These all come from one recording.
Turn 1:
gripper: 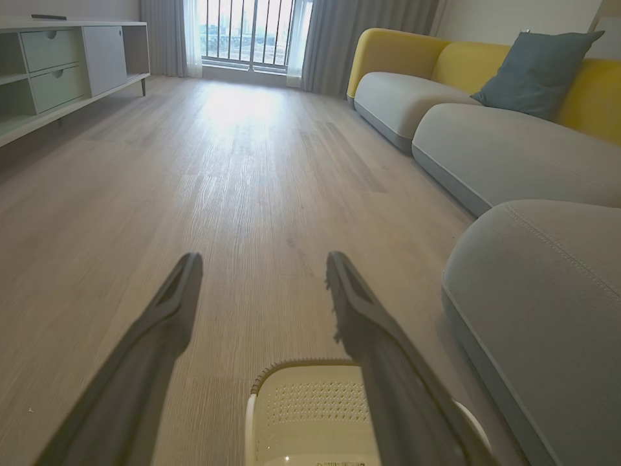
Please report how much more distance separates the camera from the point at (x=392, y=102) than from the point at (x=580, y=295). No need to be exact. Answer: 60 inches
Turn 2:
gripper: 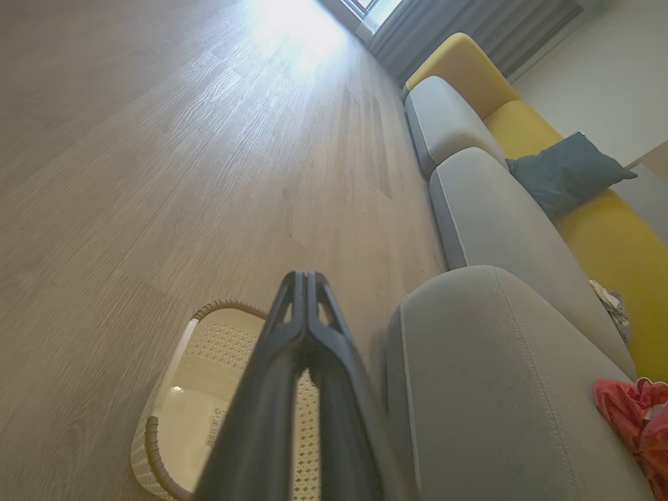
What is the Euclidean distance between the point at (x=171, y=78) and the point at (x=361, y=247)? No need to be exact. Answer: 28 inches
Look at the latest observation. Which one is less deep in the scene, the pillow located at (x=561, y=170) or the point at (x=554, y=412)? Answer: the point at (x=554, y=412)
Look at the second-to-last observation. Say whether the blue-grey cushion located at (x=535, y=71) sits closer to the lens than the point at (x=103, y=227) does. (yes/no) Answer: no
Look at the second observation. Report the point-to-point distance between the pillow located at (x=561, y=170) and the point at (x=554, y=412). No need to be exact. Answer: 63 inches
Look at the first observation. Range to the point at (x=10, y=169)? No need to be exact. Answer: 42 inches
